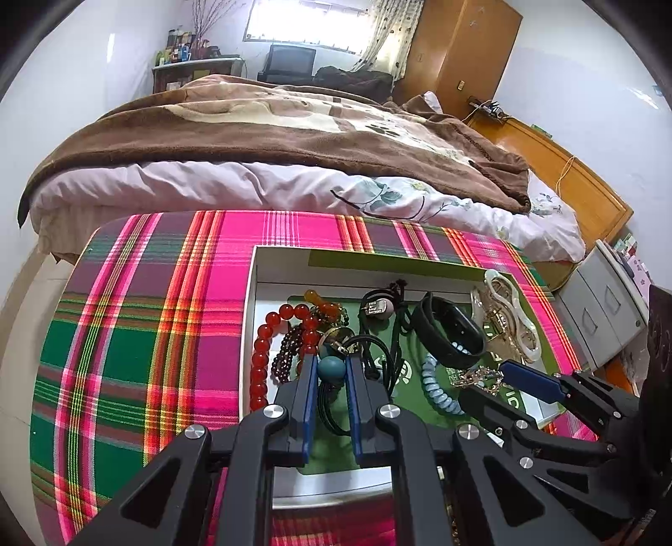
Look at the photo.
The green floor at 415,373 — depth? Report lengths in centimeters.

16.3 centimeters.

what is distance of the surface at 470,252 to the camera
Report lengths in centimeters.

Maybe 28.6 centimeters.

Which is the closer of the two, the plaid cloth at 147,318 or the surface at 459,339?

the plaid cloth at 147,318

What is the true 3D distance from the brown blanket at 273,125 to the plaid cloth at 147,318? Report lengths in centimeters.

My estimate is 62.3 centimeters.

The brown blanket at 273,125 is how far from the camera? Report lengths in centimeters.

About 56.2 centimeters from the camera.

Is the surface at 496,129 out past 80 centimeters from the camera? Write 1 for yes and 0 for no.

1

